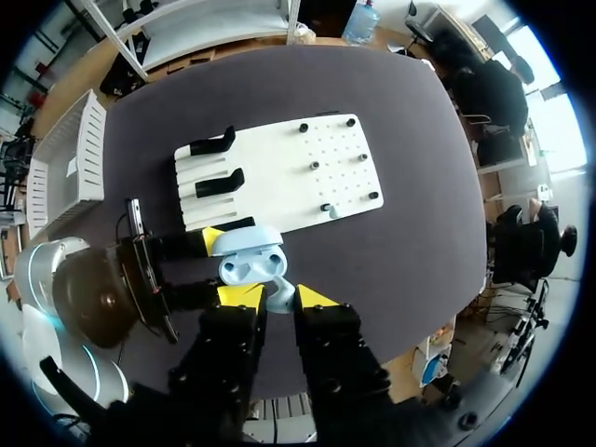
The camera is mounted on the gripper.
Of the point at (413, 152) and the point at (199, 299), the point at (413, 152) is lower.
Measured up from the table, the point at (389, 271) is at 0.000 m.
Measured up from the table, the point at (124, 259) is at 0.146 m.
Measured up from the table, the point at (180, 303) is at 0.130 m.
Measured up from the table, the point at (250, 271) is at 0.136 m.
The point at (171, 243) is 0.136 m above the table.
